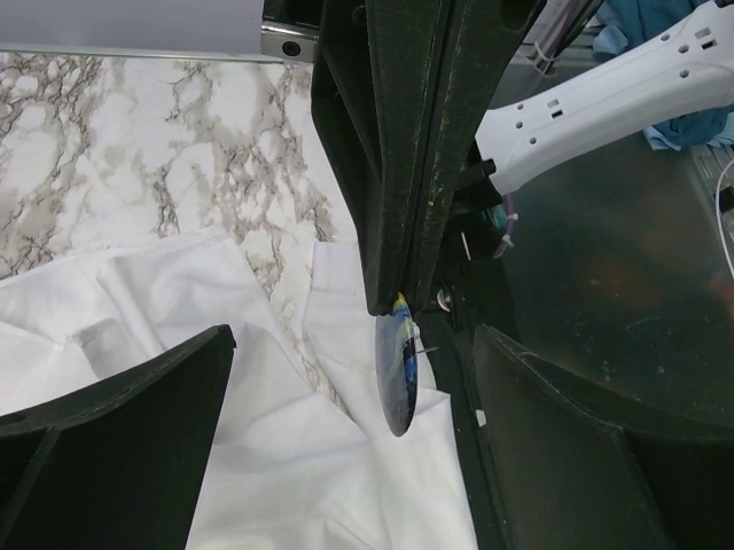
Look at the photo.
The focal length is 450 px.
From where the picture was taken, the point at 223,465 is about 11.2 in away.
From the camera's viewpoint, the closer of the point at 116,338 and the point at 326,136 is the point at 326,136.
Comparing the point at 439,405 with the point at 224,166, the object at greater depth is the point at 224,166.
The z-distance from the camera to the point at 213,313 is 16.6 in.
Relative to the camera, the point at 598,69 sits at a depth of 13.7 in.
